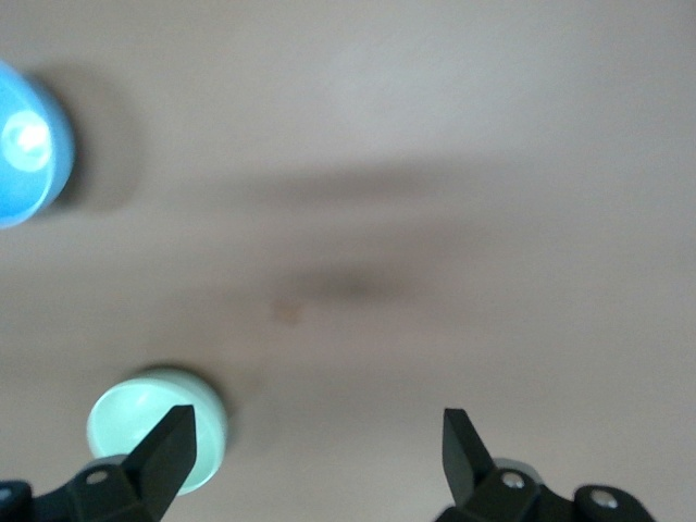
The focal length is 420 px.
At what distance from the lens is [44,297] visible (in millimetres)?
434

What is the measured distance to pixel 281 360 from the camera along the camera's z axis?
0.434 meters

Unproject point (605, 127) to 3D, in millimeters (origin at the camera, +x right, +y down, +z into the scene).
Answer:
(209, -111, 343)

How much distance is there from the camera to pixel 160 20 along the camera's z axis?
1.134ft

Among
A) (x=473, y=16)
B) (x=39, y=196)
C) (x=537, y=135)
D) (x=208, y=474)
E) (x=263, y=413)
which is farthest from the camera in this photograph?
(x=263, y=413)

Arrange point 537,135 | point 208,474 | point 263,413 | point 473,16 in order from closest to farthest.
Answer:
point 473,16 → point 537,135 → point 208,474 → point 263,413

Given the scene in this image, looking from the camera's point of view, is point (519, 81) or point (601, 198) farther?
point (601, 198)

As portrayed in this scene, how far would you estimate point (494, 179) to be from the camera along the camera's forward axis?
363 millimetres

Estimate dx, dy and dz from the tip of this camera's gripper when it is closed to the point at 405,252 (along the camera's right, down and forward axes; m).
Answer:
(0.061, -0.069, 0.225)

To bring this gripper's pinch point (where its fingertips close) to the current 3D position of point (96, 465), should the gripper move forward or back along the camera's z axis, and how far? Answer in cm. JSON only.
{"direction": "back", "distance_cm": 5.6}

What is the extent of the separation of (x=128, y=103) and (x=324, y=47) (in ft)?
0.591

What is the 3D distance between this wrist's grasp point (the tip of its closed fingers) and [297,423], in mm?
317

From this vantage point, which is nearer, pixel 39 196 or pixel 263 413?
pixel 39 196

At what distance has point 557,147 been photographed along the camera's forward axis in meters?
0.350

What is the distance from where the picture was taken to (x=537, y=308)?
394 millimetres

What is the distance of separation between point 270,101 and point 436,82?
0.140m

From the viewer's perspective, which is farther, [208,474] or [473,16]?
[208,474]

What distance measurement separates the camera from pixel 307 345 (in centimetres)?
42.6

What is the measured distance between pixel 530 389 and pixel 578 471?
0.117 meters

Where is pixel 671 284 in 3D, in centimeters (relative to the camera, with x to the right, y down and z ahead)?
(29.0, 2.0, 37.7)

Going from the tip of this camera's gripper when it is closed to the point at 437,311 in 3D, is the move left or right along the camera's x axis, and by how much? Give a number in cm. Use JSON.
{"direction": "right", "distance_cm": 9.4}

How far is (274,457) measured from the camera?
47.2 centimetres

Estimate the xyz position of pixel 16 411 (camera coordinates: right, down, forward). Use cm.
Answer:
(-38.6, 17.2, 48.2)

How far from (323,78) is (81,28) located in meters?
0.210

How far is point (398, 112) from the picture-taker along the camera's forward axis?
1.156ft

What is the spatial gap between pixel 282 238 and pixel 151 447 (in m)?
0.285

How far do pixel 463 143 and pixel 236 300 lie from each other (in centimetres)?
25.9
